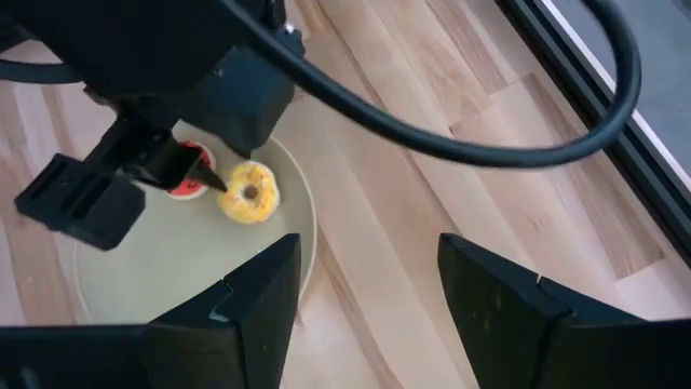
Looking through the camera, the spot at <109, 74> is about 0.101 m away.
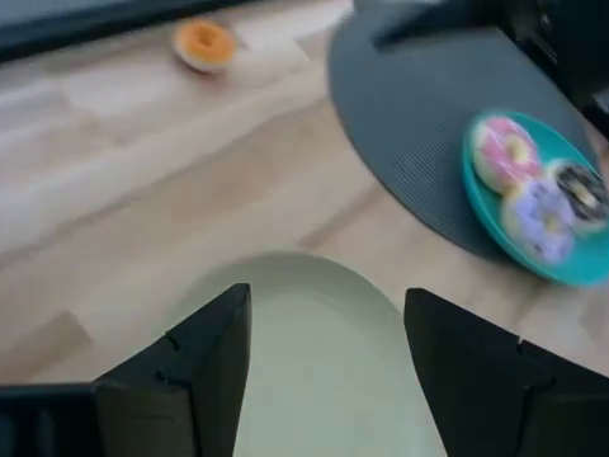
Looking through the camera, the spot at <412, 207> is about 0.382 m away.
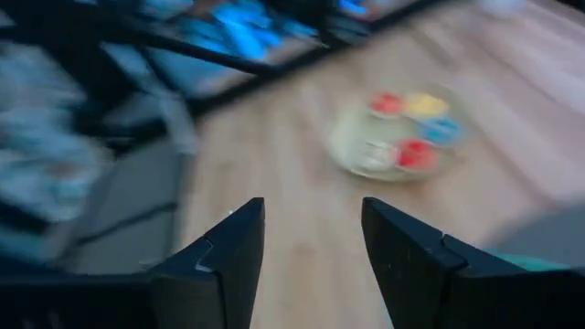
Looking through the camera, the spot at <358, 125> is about 0.498 m away.
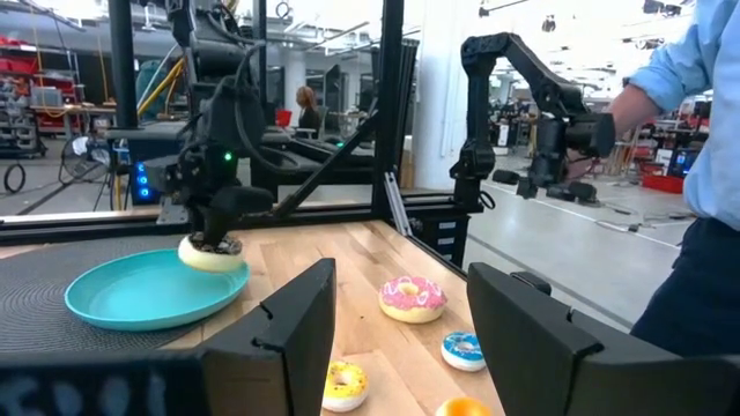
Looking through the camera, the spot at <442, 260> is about 0.576 m away.
